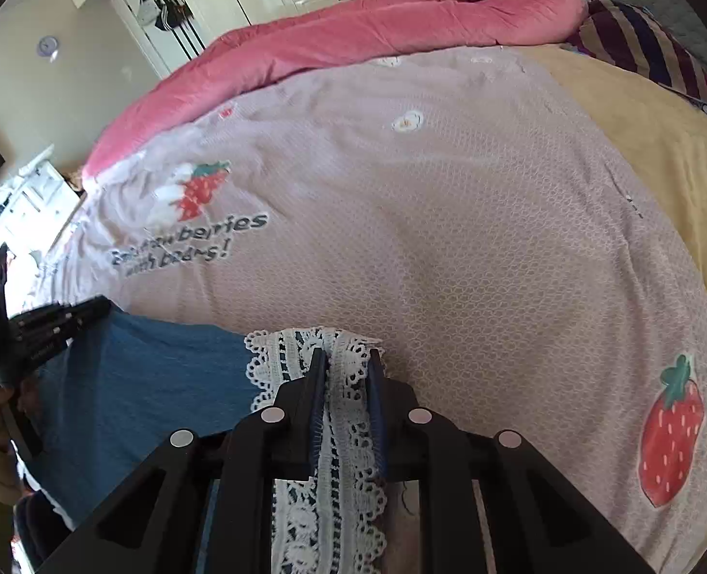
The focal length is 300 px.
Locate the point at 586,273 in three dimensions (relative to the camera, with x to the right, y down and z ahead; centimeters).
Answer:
(12.5, -0.7, 12.3)

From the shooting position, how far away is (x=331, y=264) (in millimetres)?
186

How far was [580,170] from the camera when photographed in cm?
15.6

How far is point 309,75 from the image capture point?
0.408 meters

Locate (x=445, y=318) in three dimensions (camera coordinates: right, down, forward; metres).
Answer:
(0.045, 0.016, 0.141)

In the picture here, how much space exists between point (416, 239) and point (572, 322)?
0.101 metres

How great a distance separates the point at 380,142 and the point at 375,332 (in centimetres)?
17.5

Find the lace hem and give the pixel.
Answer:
(329, 430)

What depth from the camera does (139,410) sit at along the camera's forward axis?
0.151 m

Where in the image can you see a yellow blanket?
(663,136)

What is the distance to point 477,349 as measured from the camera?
12.7cm

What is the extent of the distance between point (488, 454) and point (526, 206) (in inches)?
5.81

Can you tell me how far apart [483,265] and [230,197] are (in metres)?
0.249

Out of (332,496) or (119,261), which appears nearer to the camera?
(332,496)

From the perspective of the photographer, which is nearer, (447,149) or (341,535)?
(341,535)

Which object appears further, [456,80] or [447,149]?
[456,80]

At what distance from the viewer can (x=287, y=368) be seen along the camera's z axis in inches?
5.07

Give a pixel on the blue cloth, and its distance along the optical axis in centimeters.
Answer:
(145,388), 15.9 centimeters

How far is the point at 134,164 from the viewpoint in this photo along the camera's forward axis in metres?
0.522

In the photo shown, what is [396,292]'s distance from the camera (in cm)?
15.9
